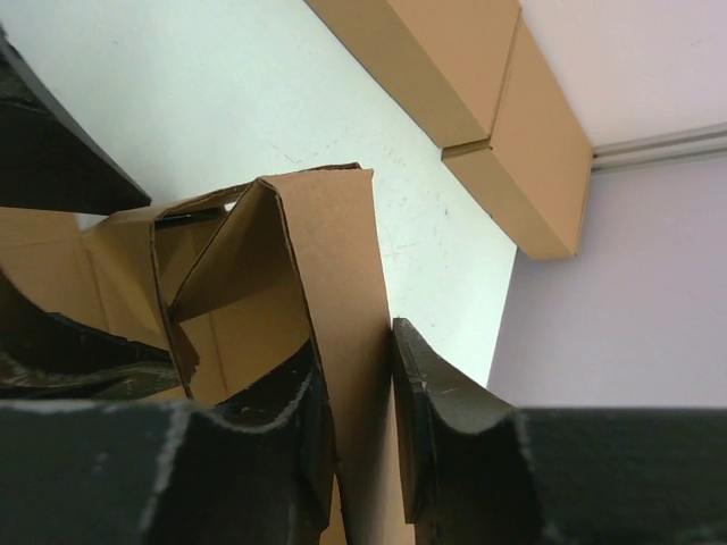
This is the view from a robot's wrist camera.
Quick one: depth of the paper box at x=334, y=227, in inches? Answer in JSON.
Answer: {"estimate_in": 4}
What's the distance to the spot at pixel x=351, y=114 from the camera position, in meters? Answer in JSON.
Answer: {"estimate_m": 0.40}
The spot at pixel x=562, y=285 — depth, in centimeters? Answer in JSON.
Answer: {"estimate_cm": 64}
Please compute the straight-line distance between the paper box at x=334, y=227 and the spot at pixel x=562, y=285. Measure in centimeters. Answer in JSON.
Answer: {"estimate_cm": 60}
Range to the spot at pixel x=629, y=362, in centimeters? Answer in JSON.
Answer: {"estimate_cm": 54}
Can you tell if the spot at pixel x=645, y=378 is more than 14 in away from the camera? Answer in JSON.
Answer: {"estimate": true}
